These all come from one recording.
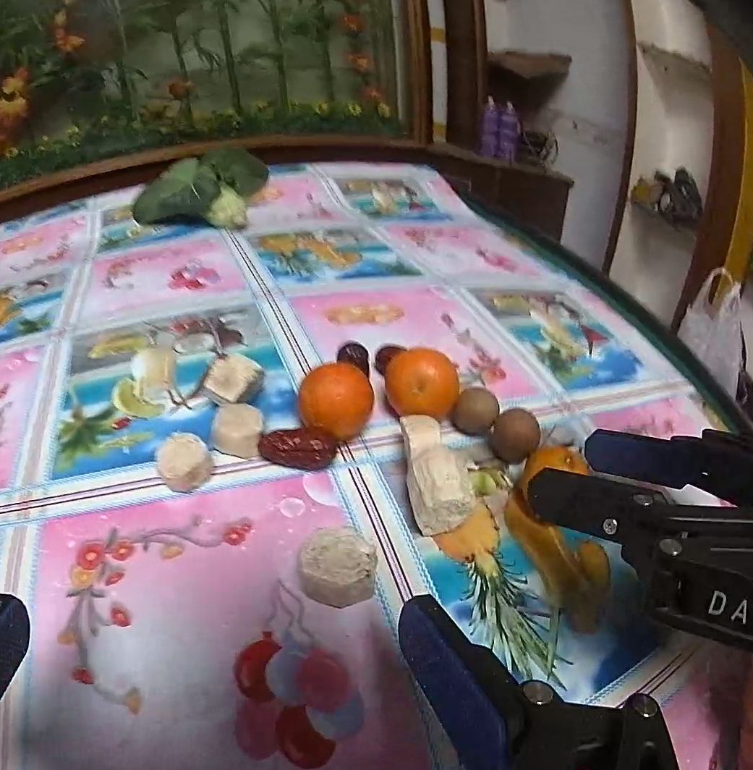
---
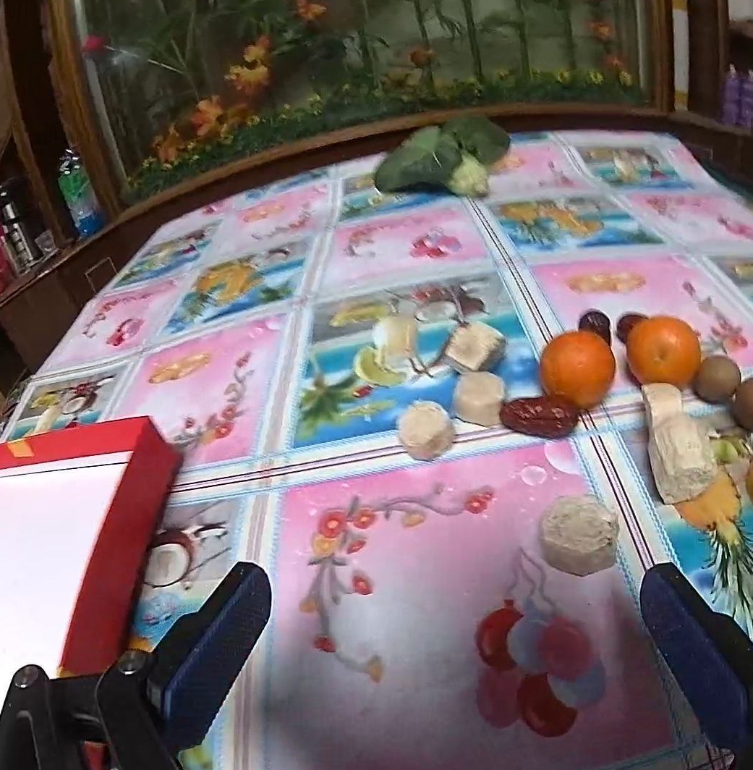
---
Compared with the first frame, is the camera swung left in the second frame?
yes
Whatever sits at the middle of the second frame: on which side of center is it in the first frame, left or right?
left
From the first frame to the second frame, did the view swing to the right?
no
